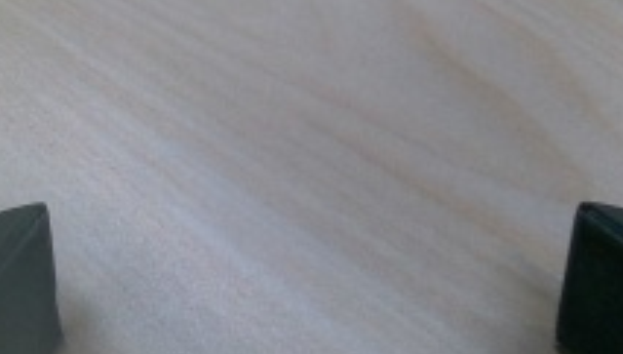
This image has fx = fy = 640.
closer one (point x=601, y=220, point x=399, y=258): point x=601, y=220
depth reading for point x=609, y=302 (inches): 3.2
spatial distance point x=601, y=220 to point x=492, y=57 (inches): 2.3
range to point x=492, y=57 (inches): 5.3
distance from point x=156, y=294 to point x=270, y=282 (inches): 0.8
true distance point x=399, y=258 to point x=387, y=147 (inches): 0.9
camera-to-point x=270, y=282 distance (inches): 4.2
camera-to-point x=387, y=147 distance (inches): 4.8
